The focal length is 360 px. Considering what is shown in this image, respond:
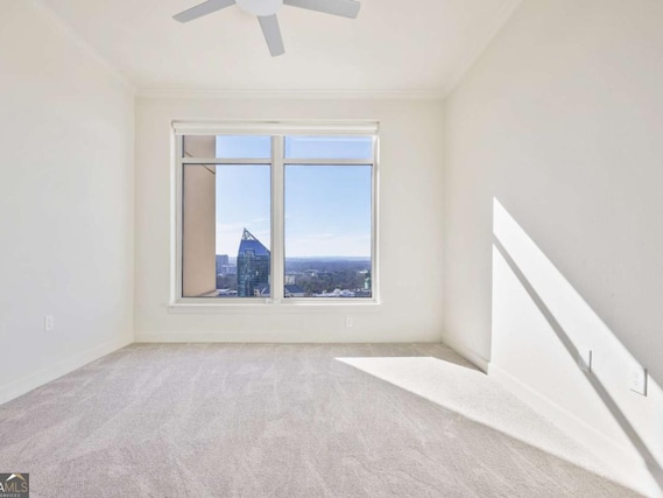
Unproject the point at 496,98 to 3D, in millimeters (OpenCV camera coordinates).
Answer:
(1280, -1165, 2771)

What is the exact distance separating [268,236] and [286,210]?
0.35 meters

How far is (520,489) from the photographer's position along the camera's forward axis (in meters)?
1.52

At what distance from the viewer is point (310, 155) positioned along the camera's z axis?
13.0 feet

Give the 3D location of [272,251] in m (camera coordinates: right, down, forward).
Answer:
(-0.67, 0.02, 3.97)

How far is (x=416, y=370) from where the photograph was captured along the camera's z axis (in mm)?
2999

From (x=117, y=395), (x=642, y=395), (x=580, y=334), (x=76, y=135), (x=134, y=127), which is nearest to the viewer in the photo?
(x=642, y=395)

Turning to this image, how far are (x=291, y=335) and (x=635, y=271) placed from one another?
2.99 metres

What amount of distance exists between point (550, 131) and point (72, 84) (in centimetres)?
356

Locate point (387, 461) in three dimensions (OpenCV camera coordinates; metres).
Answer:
(0.27, 1.01, 1.70)

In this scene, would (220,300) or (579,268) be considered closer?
(579,268)

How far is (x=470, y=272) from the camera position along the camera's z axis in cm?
327

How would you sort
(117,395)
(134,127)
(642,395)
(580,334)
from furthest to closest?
(134,127), (117,395), (580,334), (642,395)

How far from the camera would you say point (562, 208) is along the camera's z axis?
2036 millimetres

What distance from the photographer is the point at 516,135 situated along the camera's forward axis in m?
2.50

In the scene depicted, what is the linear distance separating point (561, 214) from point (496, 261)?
79 cm

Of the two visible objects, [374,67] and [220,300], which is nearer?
[374,67]

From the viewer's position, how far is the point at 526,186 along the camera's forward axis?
7.86ft

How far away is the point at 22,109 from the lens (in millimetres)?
2408

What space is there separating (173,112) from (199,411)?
10.1 feet

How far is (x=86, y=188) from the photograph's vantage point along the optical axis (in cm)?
306

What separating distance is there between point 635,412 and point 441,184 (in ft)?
8.85

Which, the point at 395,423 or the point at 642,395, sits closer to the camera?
the point at 642,395
